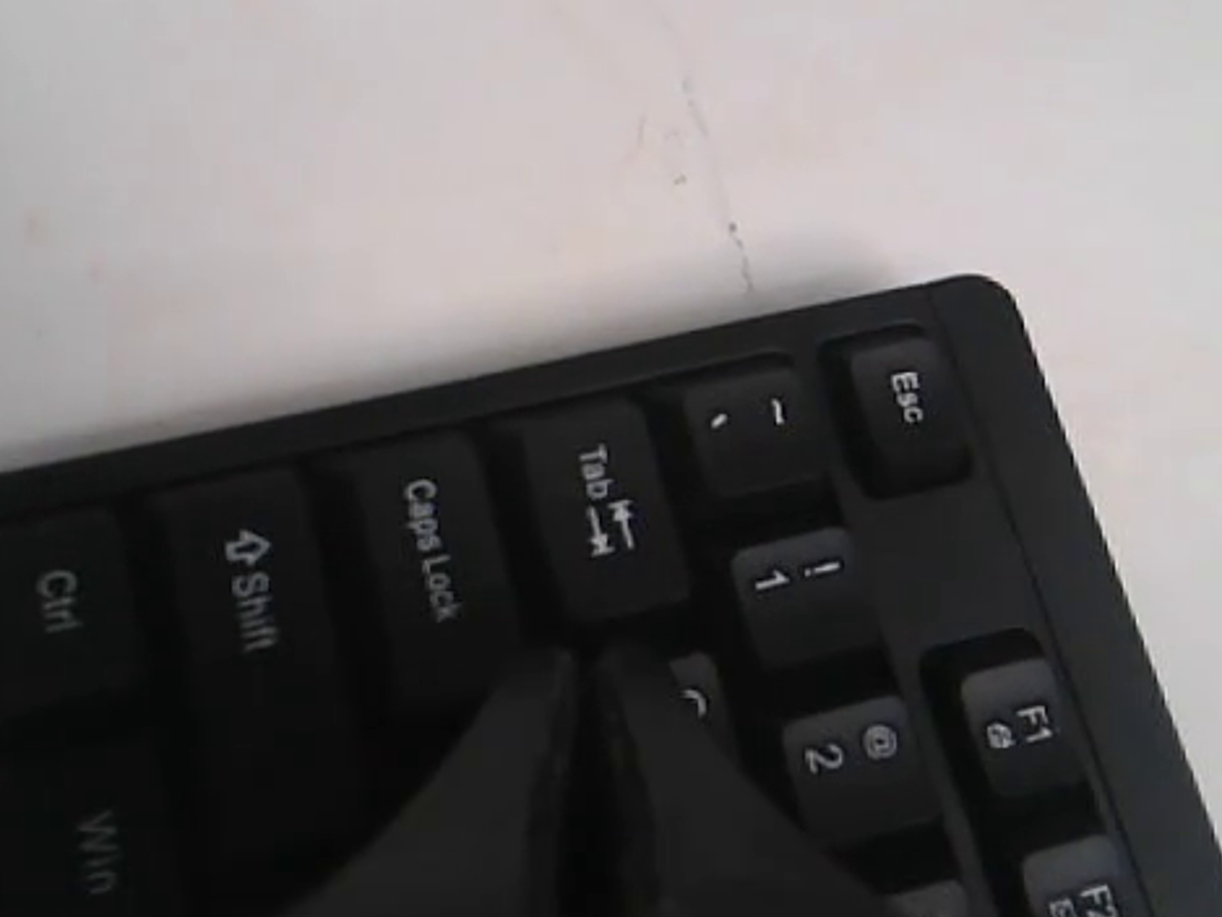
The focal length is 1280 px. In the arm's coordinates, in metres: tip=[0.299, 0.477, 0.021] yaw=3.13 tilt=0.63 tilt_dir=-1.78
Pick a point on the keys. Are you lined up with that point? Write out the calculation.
Keys: at (423, 556)
Spot straight below the gripper: (535, 801)
Offset right in the picture ≈ -0.015 m
Offset up in the picture ≈ 0.025 m
Picture right, in the arm's axes = (cos(yaw), sin(yaw)) = (cos(3.13), sin(3.13)) = (-1.000, 0.012)
Picture up, in the arm's axes = (-sin(yaw), cos(yaw)) = (-0.012, -1.000)
Move = offset right × picture right + offset up × picture up = -0.015 × (-1.000, 0.012) + 0.025 × (-0.012, -1.000) = (0.015, -0.025) m
Target = tip + move = (0.299, 0.477) + (0.015, -0.025) = (0.314, 0.452) m
Distance to move = √(0.015² + (-0.025)²) = 0.029 m
Lined up (within 0.02 m)? 0.029 ≥ 0.02, so no
